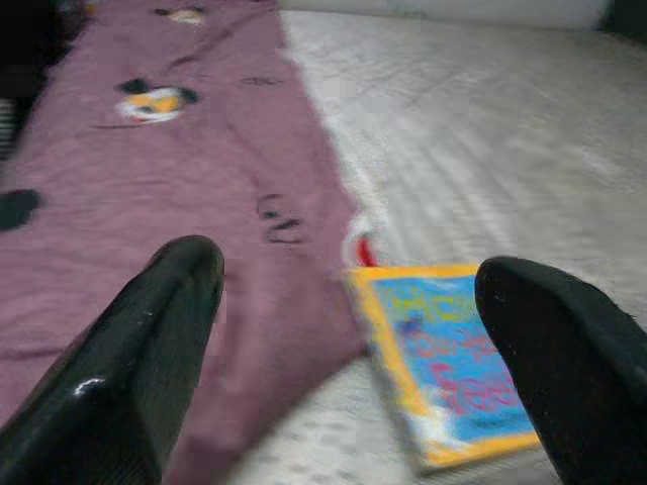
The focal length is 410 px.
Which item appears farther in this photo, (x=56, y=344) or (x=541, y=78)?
(x=541, y=78)

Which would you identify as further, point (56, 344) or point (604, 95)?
point (604, 95)

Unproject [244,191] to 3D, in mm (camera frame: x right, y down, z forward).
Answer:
(-98, -61, 493)

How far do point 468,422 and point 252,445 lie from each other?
0.16m

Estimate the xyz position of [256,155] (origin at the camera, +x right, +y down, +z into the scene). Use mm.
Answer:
(-94, -118, 554)

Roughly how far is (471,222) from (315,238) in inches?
8.72

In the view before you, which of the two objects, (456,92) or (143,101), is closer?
(143,101)

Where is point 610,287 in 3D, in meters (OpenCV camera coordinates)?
(0.326, 0.052, 0.465)

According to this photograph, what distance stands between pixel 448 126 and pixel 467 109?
0.368 ft

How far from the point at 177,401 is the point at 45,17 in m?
1.29

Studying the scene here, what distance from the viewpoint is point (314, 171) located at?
533 mm

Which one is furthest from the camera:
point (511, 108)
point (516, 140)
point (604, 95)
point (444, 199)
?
point (604, 95)

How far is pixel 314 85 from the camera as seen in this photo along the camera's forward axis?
820 mm

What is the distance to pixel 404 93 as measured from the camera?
843 mm

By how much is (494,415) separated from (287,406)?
161 mm

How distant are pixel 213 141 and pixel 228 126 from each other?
0.178ft

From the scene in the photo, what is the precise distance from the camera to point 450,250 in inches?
18.97

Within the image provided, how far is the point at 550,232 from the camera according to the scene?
532mm

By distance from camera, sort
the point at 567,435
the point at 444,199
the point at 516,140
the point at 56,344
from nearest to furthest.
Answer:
1. the point at 567,435
2. the point at 56,344
3. the point at 444,199
4. the point at 516,140

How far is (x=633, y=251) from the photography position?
0.52 m

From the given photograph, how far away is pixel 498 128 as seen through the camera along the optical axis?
0.77 m

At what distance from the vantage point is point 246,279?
30.4 cm

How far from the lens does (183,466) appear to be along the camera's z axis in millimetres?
221
